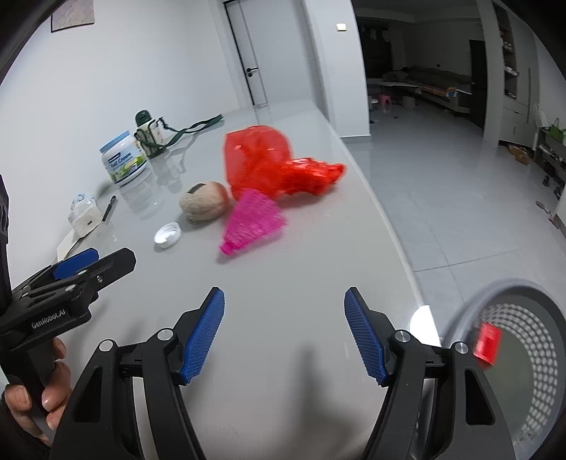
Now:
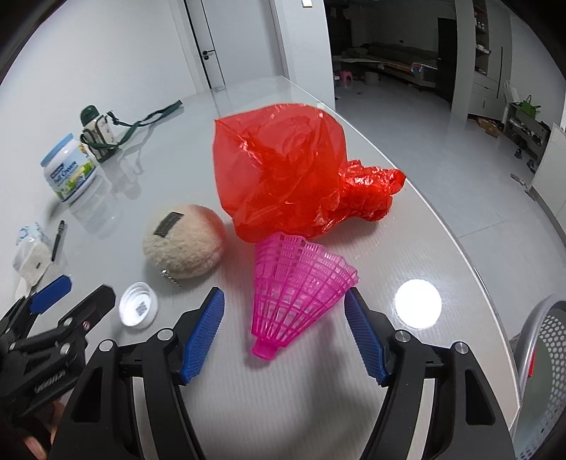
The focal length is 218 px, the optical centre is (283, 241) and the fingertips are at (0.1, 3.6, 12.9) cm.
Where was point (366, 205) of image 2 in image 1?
[306, 182]
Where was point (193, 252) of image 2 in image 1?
[206, 202]
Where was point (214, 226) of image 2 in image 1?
[221, 192]
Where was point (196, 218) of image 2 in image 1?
[212, 186]
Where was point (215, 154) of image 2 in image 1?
[225, 152]
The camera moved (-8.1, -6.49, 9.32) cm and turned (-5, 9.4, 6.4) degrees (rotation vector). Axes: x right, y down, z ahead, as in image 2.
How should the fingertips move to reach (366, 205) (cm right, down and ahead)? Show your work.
In image 1: (306, 182)
Lens distortion: small
With the camera's turn undone = (306, 182) rotated by (5, -9.4, -6.4) degrees = (262, 161)
Disparity in x = 262 - 366 = -104 px
Pixels from centre = 262 - 283 = -21 px
Depth = (focal length * move right - pixels from centre * move ahead) / disparity = (218 * (-8.1) - (-21) * 9.32) / (-104) = (-1765.8 - (-195.72)) / (-104) = -1570.08 / (-104) = 15.1 cm
Right of the camera: about 6.1 cm
Down from the camera: about -2.7 cm
Offset = (right, down, depth) - fingertips = (6.1, -2.7, 15.1) - (0.1, 3.6, 12.9) = (6.0, -6.3, 2.2) cm
Would the fingertips close on that exact spot? no
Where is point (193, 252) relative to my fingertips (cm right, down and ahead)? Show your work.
In image 1: (206, 202)
Lens distortion: too large to triangulate
Depth: about 14.0 cm
Right of the camera: about -6.2 cm
Down from the camera: about 0.7 cm
Offset = (right, down, depth) - fingertips = (-6.2, 0.7, 14.0) - (0.1, 3.6, 12.9) = (-6.3, -2.9, 1.1) cm
Would the fingertips close on that exact spot? no
